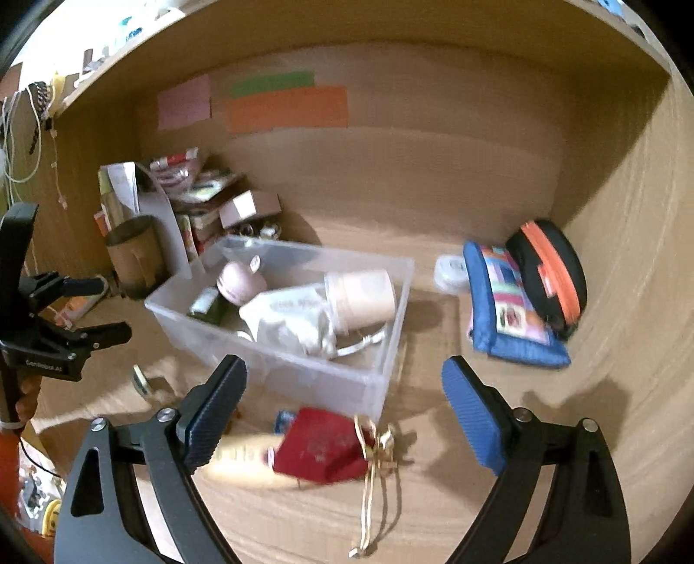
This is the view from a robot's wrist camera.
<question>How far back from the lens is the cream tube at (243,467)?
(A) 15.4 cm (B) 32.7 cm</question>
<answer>A</answer>
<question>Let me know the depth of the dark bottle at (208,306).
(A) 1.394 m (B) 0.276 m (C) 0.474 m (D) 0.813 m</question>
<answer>B</answer>
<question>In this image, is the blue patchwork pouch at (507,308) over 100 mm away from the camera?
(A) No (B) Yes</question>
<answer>B</answer>
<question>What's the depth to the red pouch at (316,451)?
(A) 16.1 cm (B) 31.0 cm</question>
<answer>A</answer>
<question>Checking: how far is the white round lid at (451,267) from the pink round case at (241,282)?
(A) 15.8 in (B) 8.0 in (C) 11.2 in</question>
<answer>C</answer>
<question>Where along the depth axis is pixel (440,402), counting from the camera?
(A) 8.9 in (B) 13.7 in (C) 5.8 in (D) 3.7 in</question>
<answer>A</answer>
